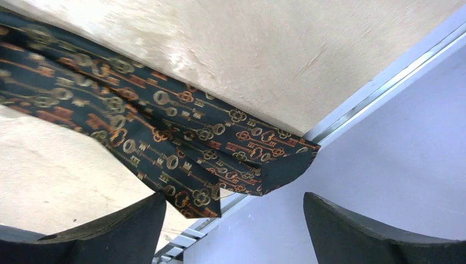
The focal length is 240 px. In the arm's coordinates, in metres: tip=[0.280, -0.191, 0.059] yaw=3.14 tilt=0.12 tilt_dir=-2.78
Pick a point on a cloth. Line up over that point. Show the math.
Cloth: pixel (194, 147)
Spot straight below the gripper: (226, 143)
Gap right in the picture ~ -0.024 m
Gap up in the picture ~ -0.003 m
Picture right, in the arm's axes = (cos(yaw), sin(yaw)) = (cos(3.14), sin(3.14)) = (-1.000, 0.002)
Picture up, in the arm's axes = (-sin(yaw), cos(yaw)) = (-0.002, -1.000)
Move = gap right * picture right + gap up * picture up = -0.024 * (-1.000, 0.002) + (-0.003) * (-0.002, -1.000) = (0.024, 0.003) m
Target = tip + move = (0.280, -0.191) + (0.024, 0.003) = (0.304, -0.188) m
Distance to move = sqrt(0.024**2 + 0.003**2) = 0.024 m
Lined up to begin with (within 0.02 m)? 0.024 >= 0.02, so no
